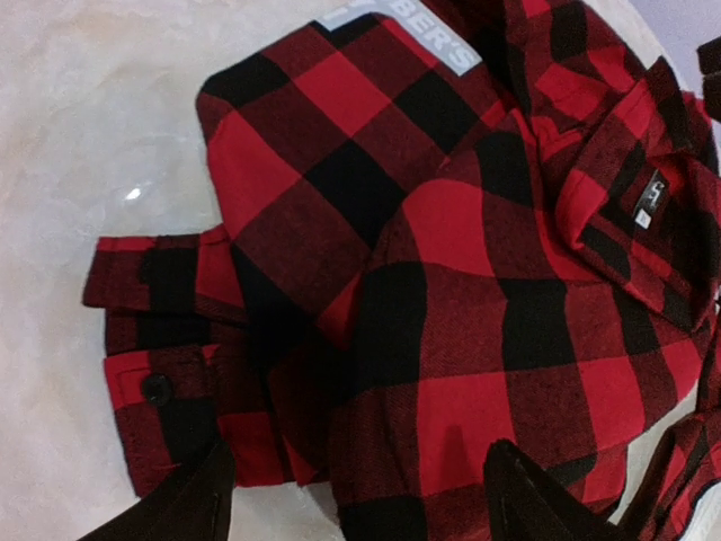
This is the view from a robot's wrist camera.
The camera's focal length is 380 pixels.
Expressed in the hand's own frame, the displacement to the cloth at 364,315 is 2mm right, 22mm up and 40mm forward.
